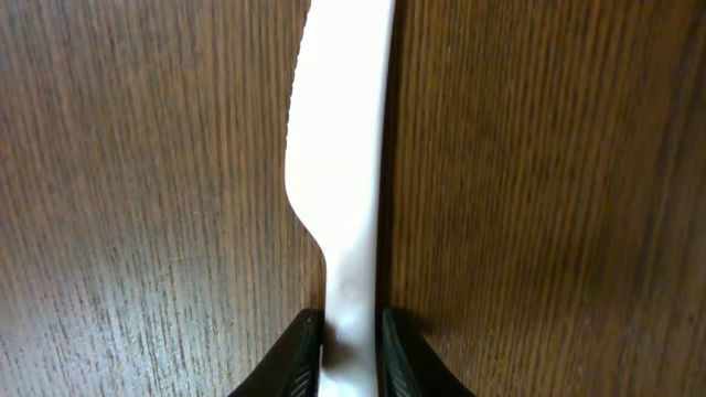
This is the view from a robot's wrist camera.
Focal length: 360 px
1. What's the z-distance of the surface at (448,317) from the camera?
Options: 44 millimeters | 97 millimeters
97 millimeters
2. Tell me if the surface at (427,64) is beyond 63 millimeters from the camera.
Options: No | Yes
Yes
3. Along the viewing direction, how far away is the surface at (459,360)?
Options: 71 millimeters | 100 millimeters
100 millimeters
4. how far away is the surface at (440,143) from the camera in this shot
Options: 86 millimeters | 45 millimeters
86 millimeters
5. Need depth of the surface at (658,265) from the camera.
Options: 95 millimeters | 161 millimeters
95 millimeters
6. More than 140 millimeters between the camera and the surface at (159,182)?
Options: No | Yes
No
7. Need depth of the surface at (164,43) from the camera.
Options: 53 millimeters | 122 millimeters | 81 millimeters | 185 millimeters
81 millimeters
